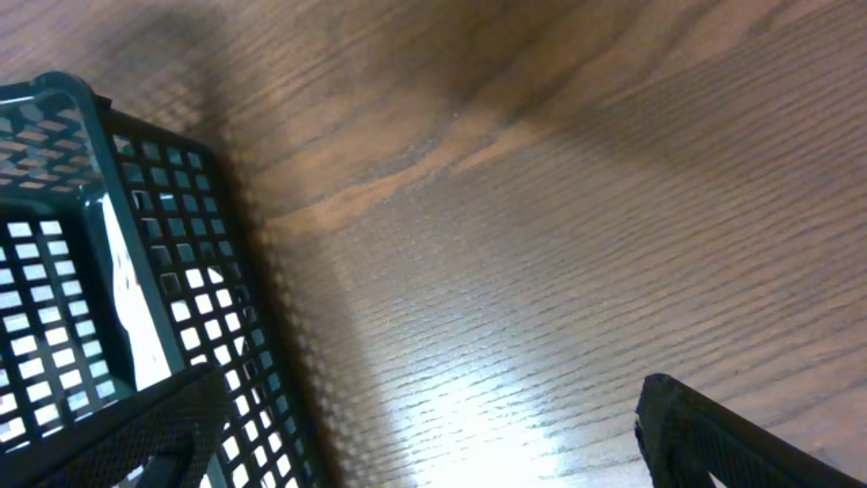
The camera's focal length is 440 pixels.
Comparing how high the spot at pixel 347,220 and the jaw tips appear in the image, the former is higher.
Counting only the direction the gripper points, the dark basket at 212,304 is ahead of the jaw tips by 9.7 centimeters.
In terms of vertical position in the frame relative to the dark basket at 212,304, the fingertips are further down.
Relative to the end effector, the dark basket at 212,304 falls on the left.
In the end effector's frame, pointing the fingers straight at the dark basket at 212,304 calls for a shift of 10.0 centimeters left and 3.8 centimeters down.
